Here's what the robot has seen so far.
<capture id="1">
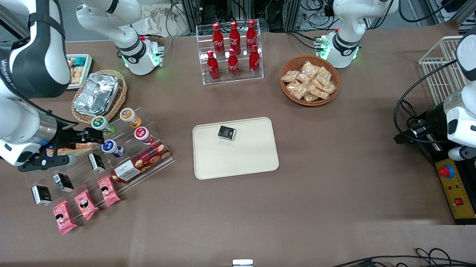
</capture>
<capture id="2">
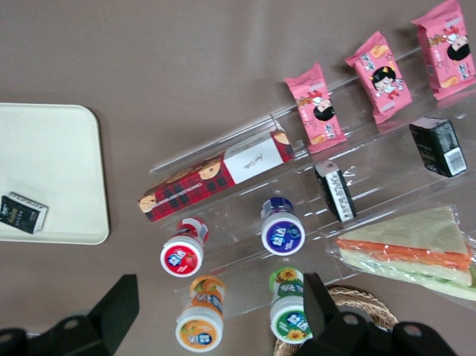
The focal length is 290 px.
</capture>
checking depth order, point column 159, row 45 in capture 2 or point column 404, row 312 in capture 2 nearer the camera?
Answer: point column 159, row 45 in capture 2
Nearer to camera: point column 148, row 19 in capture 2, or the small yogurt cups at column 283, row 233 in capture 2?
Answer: small yogurt cups at column 283, row 233 in capture 2
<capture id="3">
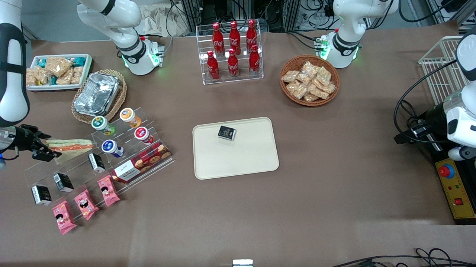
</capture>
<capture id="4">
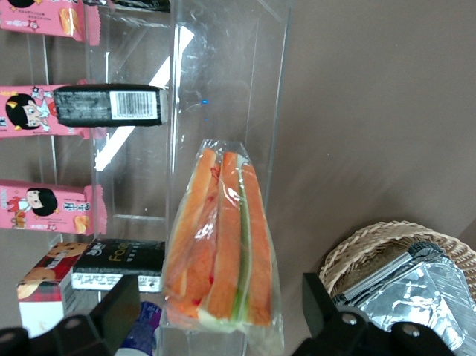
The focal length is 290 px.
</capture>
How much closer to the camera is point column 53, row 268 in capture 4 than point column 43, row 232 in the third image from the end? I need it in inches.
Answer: 10.6
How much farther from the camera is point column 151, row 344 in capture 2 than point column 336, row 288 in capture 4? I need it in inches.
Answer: 9.9
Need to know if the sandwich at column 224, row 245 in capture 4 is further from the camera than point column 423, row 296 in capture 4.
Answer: No
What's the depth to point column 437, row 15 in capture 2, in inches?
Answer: 15.2
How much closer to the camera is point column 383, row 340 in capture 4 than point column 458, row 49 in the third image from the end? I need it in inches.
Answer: 11.7
